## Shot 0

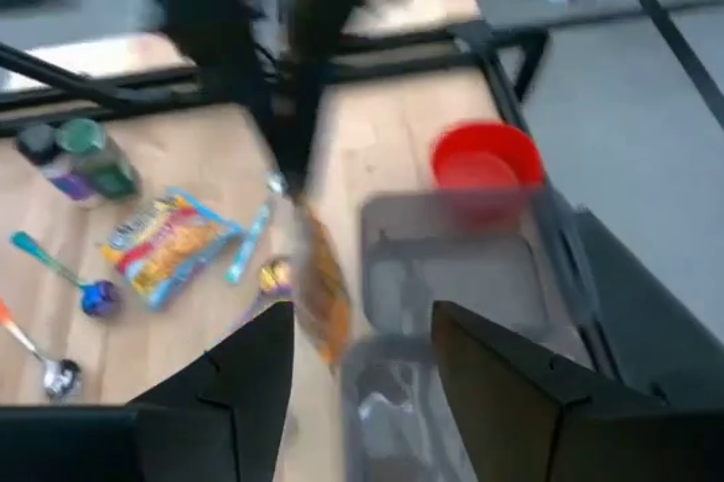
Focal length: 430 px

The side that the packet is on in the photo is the left.
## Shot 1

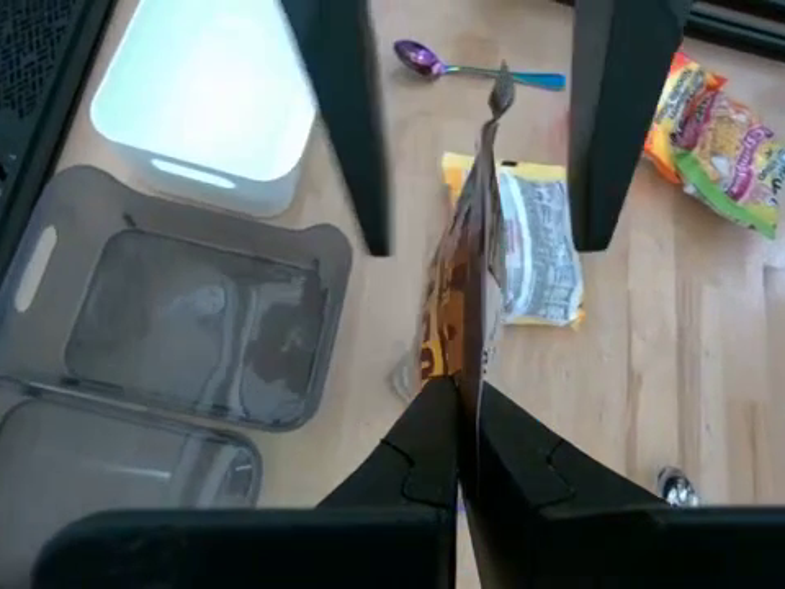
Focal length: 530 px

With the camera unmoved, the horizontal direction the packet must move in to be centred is left.
